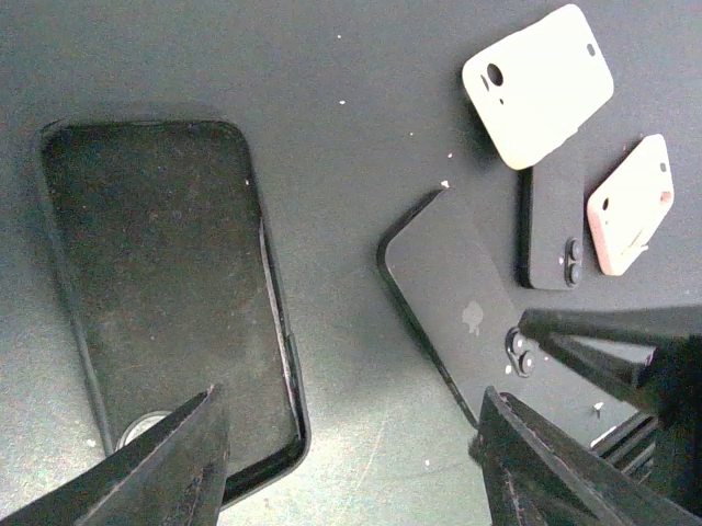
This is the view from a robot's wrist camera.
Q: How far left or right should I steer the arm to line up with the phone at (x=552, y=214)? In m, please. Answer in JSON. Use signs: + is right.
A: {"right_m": 0.139}
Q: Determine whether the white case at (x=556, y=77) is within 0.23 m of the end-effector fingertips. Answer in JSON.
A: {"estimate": false}
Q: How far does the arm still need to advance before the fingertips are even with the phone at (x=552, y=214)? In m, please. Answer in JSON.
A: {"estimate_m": 0.222}
